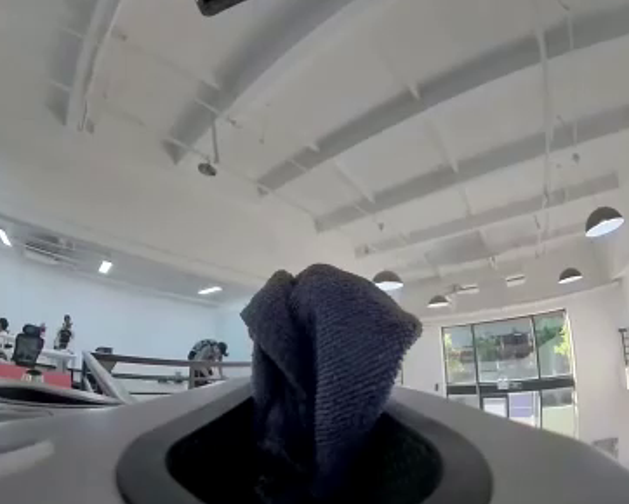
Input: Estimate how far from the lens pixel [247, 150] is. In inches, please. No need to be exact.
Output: 130 in
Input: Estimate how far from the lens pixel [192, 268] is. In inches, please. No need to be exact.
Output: 125 in
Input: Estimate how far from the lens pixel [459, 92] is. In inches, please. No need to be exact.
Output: 88 in
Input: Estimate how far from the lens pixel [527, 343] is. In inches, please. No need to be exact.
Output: 213 in
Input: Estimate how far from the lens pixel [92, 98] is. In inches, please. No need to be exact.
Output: 78 in
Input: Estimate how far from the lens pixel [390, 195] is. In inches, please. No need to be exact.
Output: 164 in
